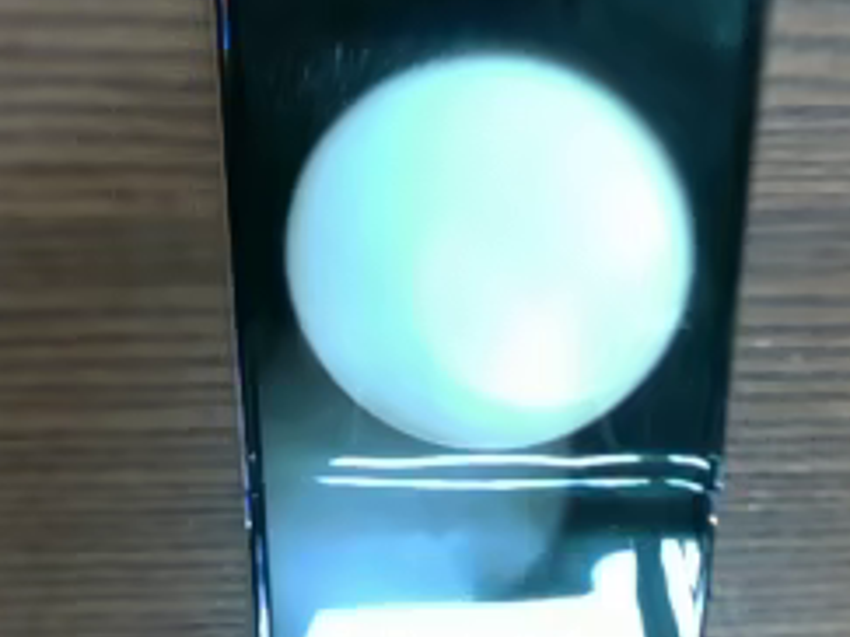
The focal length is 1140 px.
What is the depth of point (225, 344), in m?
0.17
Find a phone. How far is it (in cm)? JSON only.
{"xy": [491, 50], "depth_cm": 14.5}
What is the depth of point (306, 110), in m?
0.15
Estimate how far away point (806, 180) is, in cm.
16.3
